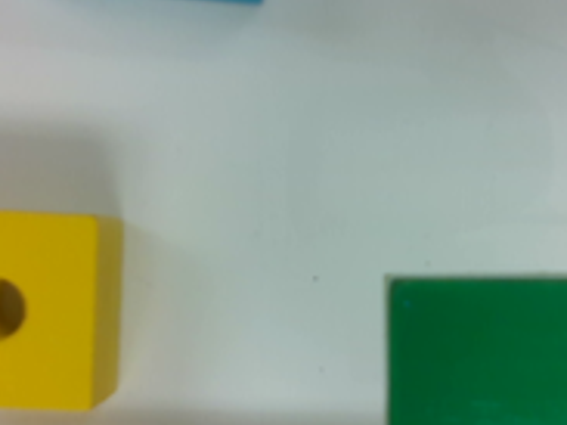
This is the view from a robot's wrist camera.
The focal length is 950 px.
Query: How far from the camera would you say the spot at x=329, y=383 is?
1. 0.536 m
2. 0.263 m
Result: 2. 0.263 m
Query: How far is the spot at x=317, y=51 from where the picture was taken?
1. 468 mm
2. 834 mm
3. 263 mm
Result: 3. 263 mm
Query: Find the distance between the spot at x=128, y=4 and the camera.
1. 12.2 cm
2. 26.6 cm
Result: 2. 26.6 cm
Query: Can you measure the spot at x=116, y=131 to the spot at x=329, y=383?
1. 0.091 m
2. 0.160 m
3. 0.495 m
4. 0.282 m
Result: 1. 0.091 m
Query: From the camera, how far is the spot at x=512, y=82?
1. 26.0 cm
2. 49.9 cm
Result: 1. 26.0 cm
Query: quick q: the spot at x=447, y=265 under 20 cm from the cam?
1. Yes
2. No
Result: 2. No
